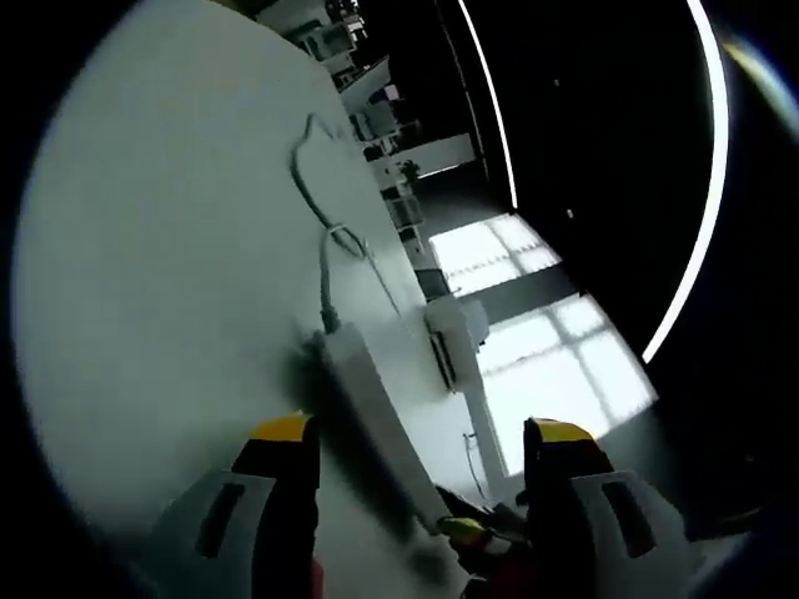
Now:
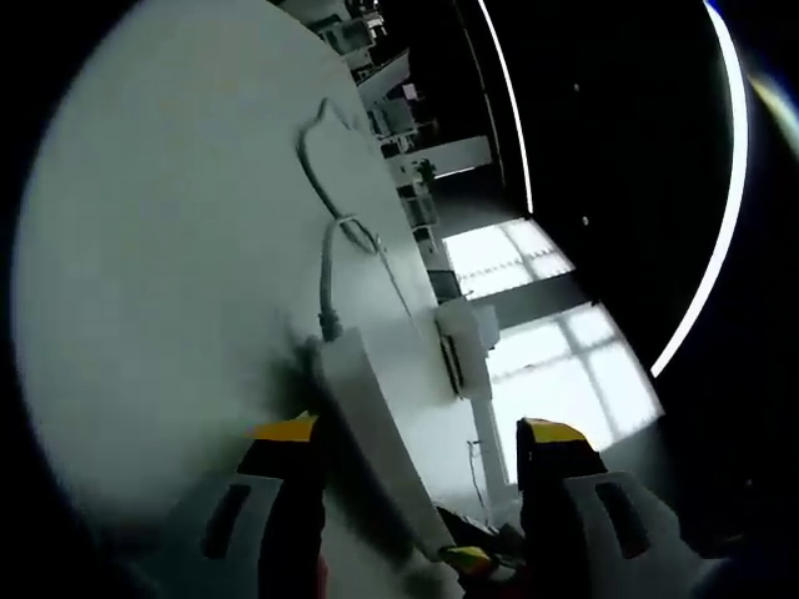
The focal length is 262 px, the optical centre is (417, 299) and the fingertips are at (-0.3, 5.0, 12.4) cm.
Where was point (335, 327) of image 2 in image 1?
[334, 322]
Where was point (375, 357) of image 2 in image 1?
[372, 350]
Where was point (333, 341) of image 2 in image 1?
[334, 333]
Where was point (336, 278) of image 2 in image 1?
[332, 279]
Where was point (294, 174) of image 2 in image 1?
[286, 188]
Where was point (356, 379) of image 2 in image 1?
[359, 367]
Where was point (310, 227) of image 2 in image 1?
[305, 231]
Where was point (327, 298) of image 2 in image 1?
[327, 295]
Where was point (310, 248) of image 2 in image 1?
[307, 250]
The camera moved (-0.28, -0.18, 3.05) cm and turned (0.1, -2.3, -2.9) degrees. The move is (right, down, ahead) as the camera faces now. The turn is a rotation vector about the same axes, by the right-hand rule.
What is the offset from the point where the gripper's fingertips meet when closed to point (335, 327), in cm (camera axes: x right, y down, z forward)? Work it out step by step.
Same point in image 1: (334, 322)
Lens distortion: small
Corrected for the turn = (334, 322) rotated by (-0.1, 2.3, 2.9) degrees = (344, 318)
Shift in x = 344 − 335 = 9 px, too small to triangulate
Depth ≈ 14.3 cm
Right of the camera ≈ -4.7 cm
Down from the camera ≈ 1.6 cm
Offset = (right, down, depth) − fingertips = (-4.7, 1.6, 14.3) − (-0.3, 5.0, 12.4) = (-4.4, -3.4, 1.9) cm
Between the fingers? no
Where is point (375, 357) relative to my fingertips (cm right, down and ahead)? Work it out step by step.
Same point in image 1: (372, 350)
Lens distortion: small
Corrected for the turn = (372, 350) rotated by (-0.1, 2.3, 2.9) degrees = (380, 348)
Shift in y = 348 − 357 = -9 px, too small to triangulate
Depth ≈ 27.1 cm
Right of the camera ≈ -4.5 cm
Down from the camera ≈ 6.1 cm
Offset = (right, down, depth) − fingertips = (-4.5, 6.1, 27.1) − (-0.3, 5.0, 12.4) = (-4.2, 1.1, 14.7) cm
Between the fingers? no
